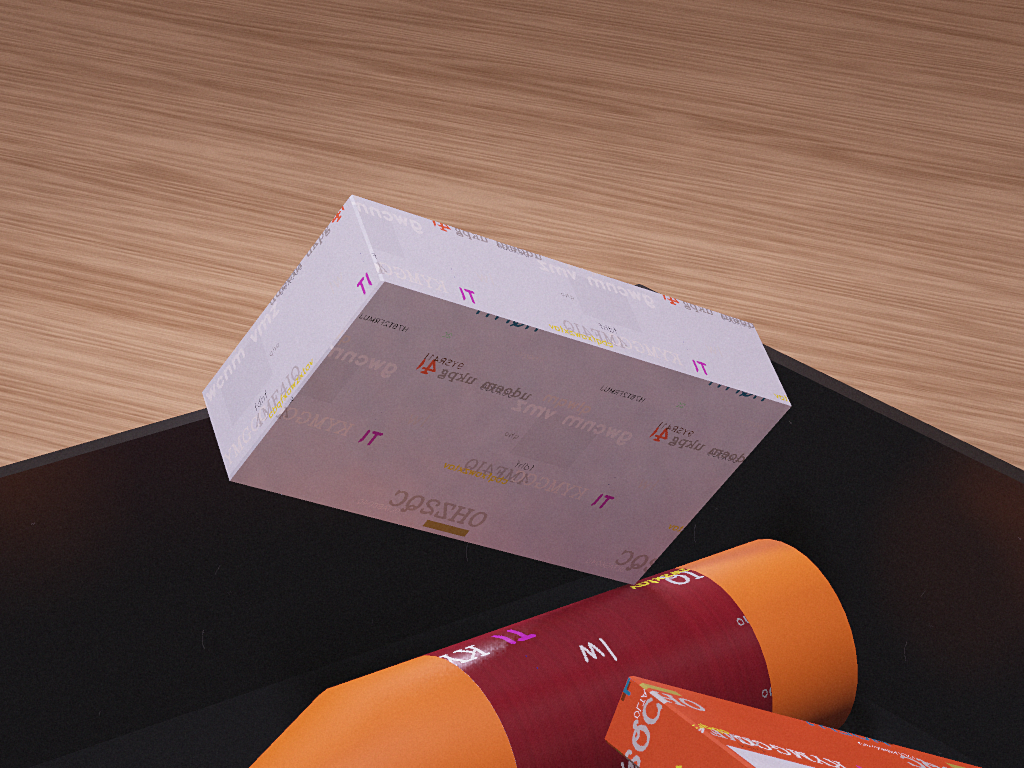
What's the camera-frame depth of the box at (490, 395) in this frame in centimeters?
113.6 cm
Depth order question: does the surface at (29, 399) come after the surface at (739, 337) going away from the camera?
yes
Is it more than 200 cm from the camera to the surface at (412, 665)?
no
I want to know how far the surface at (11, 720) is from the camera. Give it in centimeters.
124.3 cm
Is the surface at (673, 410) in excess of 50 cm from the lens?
yes
